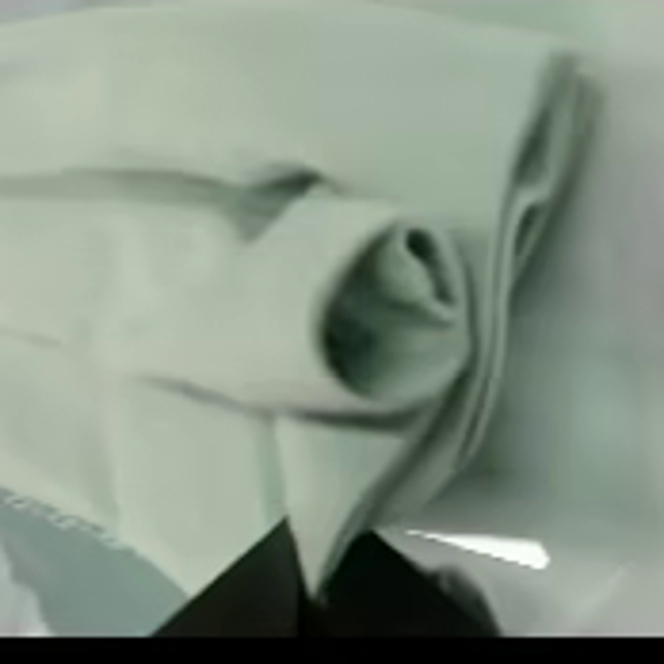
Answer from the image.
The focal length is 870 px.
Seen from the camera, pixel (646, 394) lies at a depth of 17 centimetres.
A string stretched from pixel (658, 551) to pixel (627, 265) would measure 6 centimetres.
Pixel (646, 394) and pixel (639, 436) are 1 centimetre apart.
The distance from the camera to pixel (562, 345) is 18 centimetres.
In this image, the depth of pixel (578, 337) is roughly 17 centimetres.
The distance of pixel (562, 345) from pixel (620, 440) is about 2 centimetres.
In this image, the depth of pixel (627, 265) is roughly 16 centimetres.
